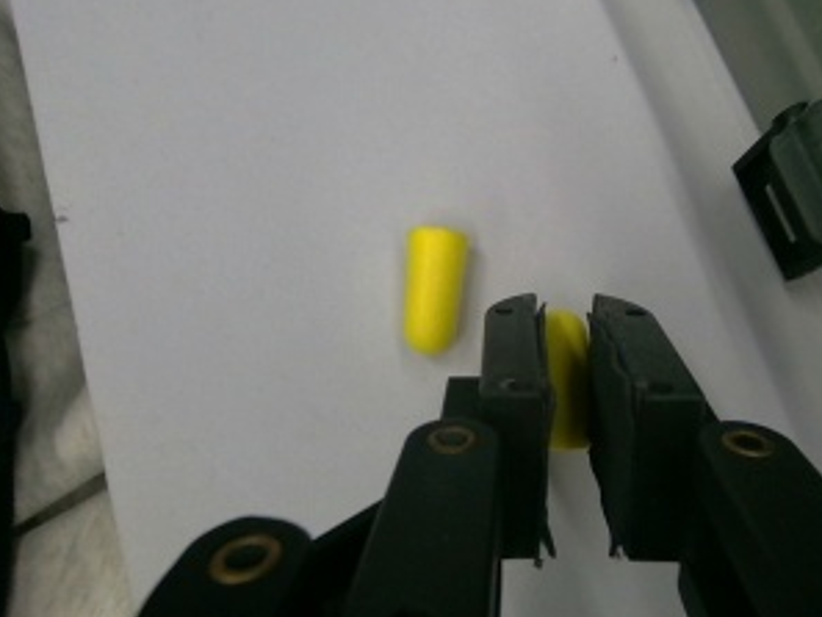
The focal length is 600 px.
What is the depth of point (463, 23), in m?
0.14
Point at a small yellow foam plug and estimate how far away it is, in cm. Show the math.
Pixel: (435, 247)
Opposite edges: (431, 353), (438, 228)
Size in the image = sqrt((438 - 431)^2 + (353 - 228)^2) = 125 px
True size ≈ 2.4 cm
Distance = focal length * true size / size in the image = 600 * 2.4 / 125 = 11.5 cm
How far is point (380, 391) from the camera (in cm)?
12.4
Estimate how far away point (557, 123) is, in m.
0.14
